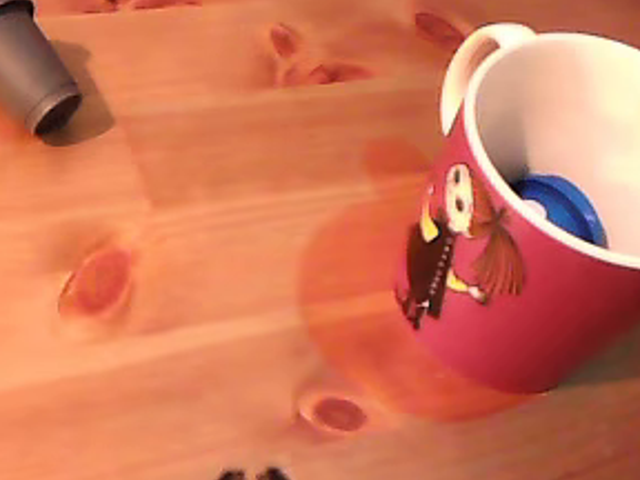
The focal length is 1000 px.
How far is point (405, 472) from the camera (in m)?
0.298
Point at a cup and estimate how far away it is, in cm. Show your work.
Location: (505, 294)
Edge pixels: (541, 390), (623, 46)
Span in the image = sqrt((623 - 541)^2 + (390 - 46)^2) = 354 px
True span ≈ 10.6 cm
Distance = focal length * true span / span in the image = 1000 * 10.6 / 354 = 29.9 cm
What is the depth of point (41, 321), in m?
0.304
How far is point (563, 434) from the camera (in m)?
0.315
